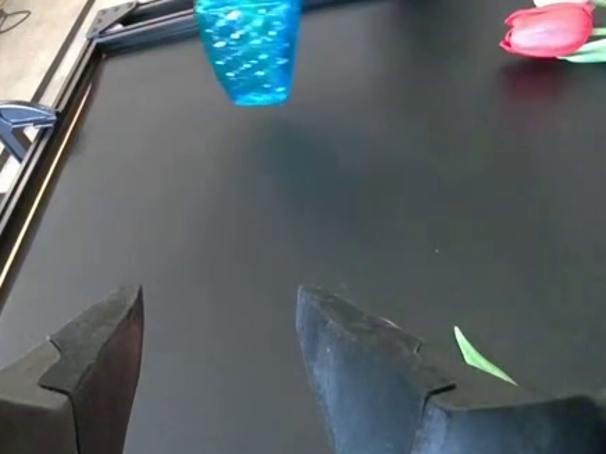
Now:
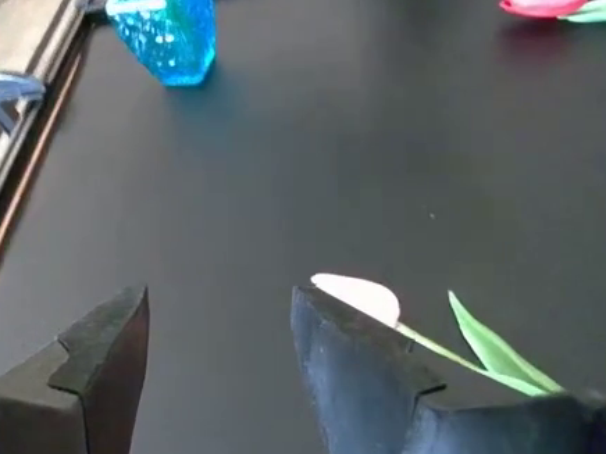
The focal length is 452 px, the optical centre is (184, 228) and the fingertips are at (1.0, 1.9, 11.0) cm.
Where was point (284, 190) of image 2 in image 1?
[293, 215]
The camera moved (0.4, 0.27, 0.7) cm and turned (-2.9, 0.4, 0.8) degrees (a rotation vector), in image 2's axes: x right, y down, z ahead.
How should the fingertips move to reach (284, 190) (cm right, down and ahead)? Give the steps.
Same point in image 1: (293, 215)
Lens distortion: small
Without the rotation = (293, 215) rotated by (2.9, -0.4, -0.8) degrees = (290, 191)
Disparity in x = 290 − 284 = 6 px, too small to triangulate
Depth ≈ 31.0 cm
Right of the camera = (x − centre x) × depth / focal length = (284 − 184) × 31.0 / 452 = 6.9 cm
Down from the camera = (y − centre y) × depth / focal length = (190 − 228) × 31.0 / 452 = -2.6 cm
From the fingertips = (right, down, depth) − fingertips = (6.9, -2.6, 31.0) − (1.0, 1.9, 11.0) = (5.9, -4.5, 20.0) cm
Between the fingers? no
